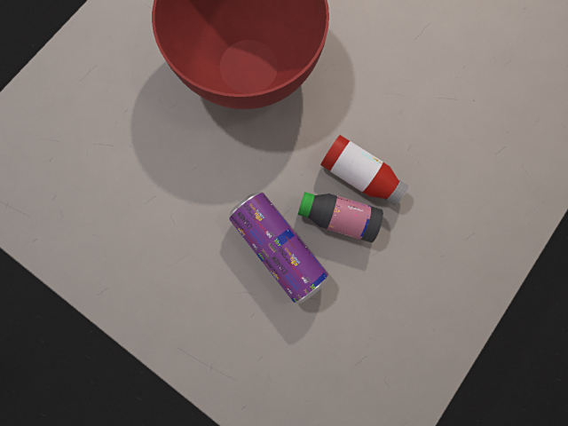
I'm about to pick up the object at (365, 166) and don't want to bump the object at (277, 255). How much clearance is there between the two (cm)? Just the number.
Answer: 8.0
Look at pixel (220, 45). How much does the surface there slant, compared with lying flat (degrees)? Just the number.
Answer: 39
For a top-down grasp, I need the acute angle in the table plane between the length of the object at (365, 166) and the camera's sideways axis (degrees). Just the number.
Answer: 34
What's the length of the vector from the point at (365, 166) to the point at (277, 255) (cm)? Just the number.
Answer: 14.9
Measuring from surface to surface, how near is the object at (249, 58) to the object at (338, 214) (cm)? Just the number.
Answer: 11.1
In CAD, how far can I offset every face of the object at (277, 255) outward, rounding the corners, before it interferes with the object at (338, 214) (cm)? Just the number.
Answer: 1.7
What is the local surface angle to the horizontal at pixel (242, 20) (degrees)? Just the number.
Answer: 44
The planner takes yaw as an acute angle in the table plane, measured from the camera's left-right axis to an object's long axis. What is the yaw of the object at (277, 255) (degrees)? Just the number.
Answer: 51
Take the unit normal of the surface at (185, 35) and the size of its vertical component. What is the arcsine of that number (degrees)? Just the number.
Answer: 33
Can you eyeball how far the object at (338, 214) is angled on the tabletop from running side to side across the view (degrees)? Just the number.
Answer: 17
